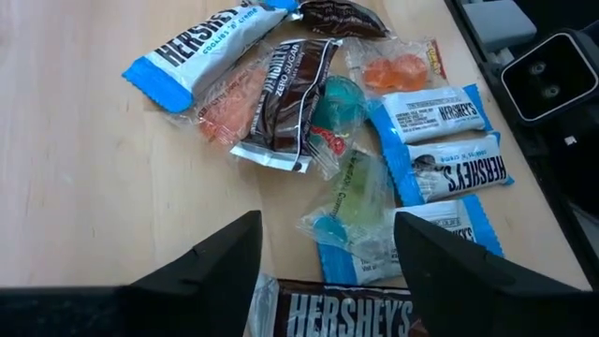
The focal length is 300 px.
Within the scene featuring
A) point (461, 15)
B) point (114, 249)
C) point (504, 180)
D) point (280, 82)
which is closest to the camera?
point (114, 249)

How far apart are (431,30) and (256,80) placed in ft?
0.526

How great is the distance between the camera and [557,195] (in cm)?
19.6

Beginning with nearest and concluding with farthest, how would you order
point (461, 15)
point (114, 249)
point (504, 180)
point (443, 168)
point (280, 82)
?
point (114, 249)
point (280, 82)
point (443, 168)
point (504, 180)
point (461, 15)

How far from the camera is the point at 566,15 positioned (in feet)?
2.021

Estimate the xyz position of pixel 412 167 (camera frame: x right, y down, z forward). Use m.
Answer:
(0.056, -0.002, 0.153)

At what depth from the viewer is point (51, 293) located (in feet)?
0.113

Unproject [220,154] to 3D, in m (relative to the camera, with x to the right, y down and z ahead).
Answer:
(-0.035, -0.007, 0.131)

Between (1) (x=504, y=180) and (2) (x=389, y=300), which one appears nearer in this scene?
(2) (x=389, y=300)

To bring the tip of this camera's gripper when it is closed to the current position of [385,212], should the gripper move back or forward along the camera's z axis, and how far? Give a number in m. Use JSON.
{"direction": "forward", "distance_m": 0.023}

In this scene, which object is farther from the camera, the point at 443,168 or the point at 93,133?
the point at 443,168

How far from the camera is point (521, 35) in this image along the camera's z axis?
58.9 cm

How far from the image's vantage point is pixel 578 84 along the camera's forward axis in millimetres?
175

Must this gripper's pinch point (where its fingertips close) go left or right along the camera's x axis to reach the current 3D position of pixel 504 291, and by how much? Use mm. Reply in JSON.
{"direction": "right", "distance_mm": 28}

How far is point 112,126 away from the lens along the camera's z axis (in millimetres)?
120

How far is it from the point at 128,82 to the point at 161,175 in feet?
0.149

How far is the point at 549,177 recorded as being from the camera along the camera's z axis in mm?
200

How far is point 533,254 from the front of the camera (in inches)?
6.73

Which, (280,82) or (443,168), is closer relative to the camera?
(280,82)

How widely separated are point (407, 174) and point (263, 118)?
0.078m

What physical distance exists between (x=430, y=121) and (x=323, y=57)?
77 millimetres

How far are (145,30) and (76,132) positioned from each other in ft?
0.198

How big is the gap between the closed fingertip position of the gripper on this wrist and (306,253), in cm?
2.4

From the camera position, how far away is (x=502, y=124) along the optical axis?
20.8 cm

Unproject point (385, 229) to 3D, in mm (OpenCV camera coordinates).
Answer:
(35, 25, 130)

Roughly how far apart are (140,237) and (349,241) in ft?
0.257

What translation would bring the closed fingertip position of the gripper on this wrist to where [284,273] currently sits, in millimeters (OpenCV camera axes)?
(-17, 22, 11)
